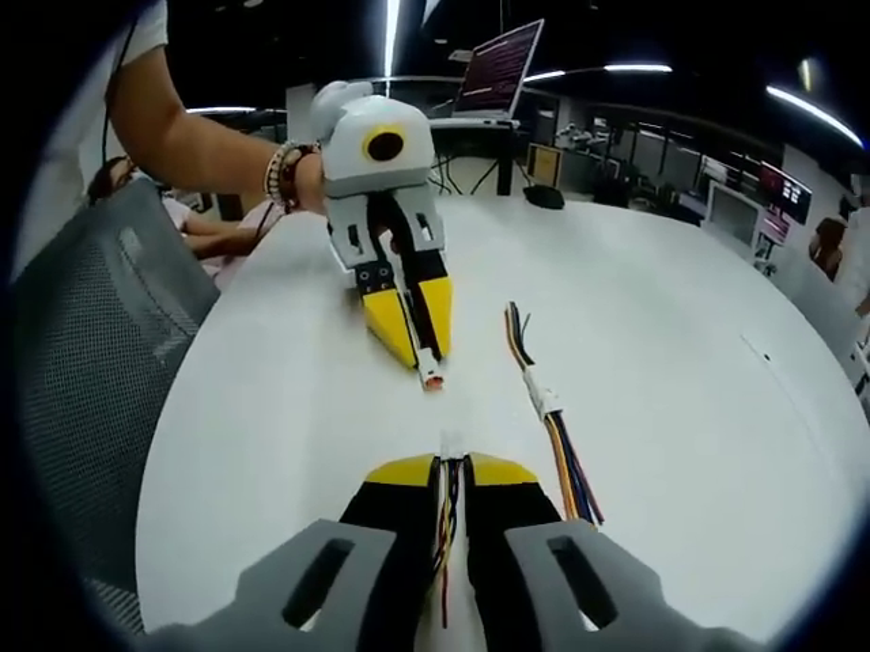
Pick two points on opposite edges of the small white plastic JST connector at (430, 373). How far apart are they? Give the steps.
Actual span ≈ 2.4 cm
Edge pixels: (422, 350), (435, 388)
Apparent span = √((435 - 422)² + (388 - 350)²) = 40 px
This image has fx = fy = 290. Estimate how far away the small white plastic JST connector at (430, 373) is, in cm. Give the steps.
Depth = focal length × actual span / apparent span = 290 × 2.4 / 40 = 17.4 cm
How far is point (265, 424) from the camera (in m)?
0.135
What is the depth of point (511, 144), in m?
0.534
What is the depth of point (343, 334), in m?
0.195
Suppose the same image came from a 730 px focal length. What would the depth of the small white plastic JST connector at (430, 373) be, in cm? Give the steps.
Depth = focal length × actual span / apparent span = 730 × 2.4 / 40 = 43.8 cm
